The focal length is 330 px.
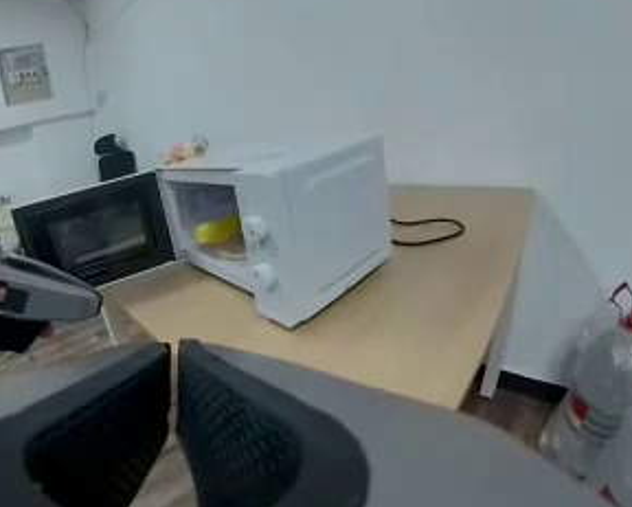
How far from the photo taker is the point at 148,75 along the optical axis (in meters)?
1.86

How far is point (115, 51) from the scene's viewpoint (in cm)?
200.6

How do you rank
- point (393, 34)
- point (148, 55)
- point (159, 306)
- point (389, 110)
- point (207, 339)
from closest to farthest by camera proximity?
point (207, 339) → point (159, 306) → point (393, 34) → point (389, 110) → point (148, 55)

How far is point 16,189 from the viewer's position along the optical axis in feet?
7.01

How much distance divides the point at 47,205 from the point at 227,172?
1.362ft

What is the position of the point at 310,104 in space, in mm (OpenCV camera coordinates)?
(6, -595, 1297)

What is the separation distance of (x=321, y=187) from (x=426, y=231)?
0.42 meters

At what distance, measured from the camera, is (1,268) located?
6.60 inches

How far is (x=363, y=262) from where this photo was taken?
0.62m

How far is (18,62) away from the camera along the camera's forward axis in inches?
72.30

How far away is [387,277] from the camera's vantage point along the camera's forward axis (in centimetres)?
66.1

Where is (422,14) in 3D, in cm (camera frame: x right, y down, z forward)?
(38.8, -70.0, 92.1)

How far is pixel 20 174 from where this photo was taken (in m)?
2.14

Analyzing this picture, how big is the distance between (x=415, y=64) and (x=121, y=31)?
2.24m

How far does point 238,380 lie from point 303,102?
1380 mm

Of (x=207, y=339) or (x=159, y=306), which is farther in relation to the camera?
(x=159, y=306)

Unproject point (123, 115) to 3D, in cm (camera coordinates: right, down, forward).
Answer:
(-156.6, -115.9, 229.5)

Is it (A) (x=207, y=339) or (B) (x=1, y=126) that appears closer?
(A) (x=207, y=339)

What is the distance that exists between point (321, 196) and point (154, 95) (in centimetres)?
202.2

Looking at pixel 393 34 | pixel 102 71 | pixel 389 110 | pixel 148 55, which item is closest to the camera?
pixel 393 34

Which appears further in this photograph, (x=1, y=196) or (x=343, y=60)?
(x=1, y=196)

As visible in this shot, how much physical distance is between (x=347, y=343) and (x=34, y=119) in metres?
3.31

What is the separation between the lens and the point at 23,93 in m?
1.96
